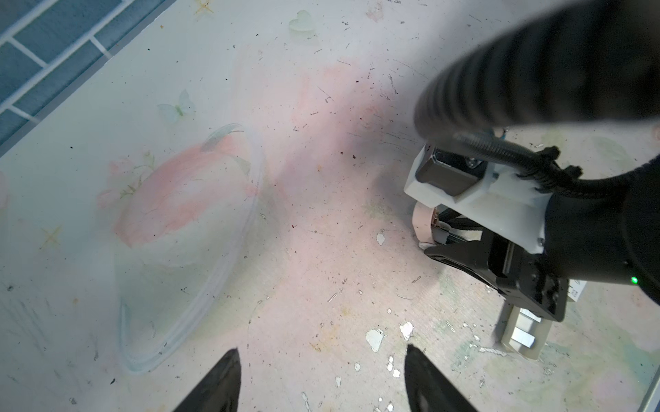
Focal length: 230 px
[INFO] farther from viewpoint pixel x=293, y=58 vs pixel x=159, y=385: pixel x=293, y=58
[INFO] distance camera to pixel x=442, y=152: 123 mm
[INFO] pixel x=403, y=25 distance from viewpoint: 317 mm
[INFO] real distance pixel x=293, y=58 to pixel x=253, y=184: 169 mm
